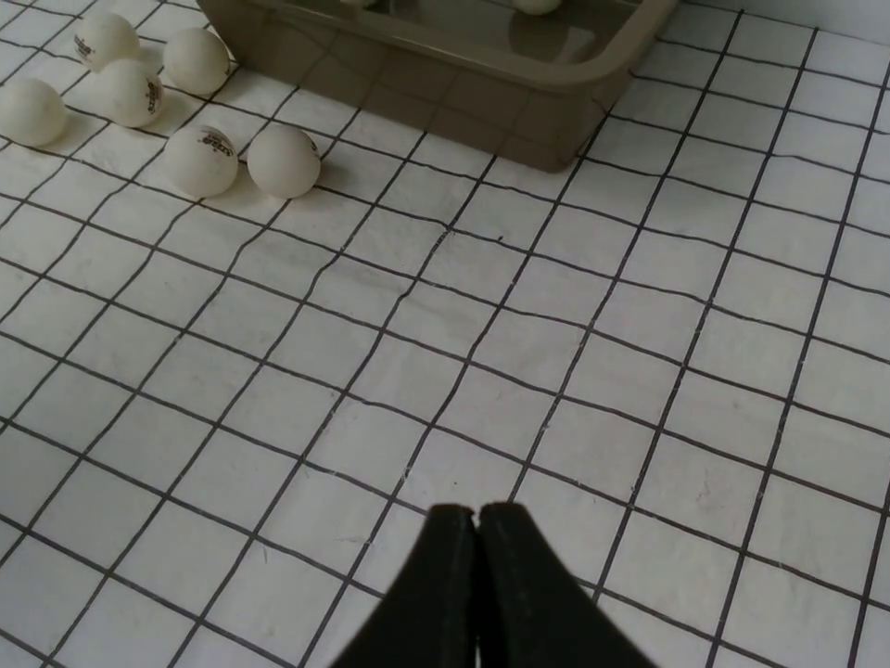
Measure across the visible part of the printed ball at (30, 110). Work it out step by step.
Real size ≈ 4.3 cm
Opposite edges: (30, 78), (30, 146)
Size in the image = 146 - 78 = 68 px
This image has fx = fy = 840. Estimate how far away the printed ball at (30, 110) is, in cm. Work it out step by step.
Depth = focal length * real size / size in the image = 840 * 4.3 / 68 = 53.1 cm
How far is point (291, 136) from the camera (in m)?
0.476
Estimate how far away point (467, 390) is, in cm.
41.1
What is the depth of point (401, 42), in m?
0.433
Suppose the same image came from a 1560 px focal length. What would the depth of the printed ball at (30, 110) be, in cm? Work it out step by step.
Depth = focal length * real size / size in the image = 1560 * 4.3 / 68 = 98.6 cm
